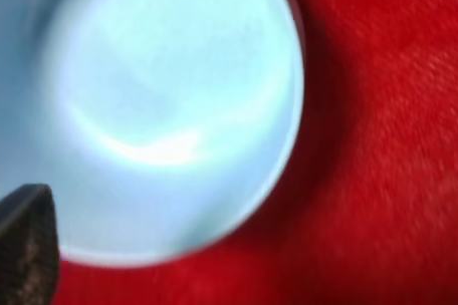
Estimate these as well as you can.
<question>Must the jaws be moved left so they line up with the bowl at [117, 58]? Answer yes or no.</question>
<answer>yes</answer>
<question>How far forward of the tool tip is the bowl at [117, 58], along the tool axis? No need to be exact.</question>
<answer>~0.10 m</answer>
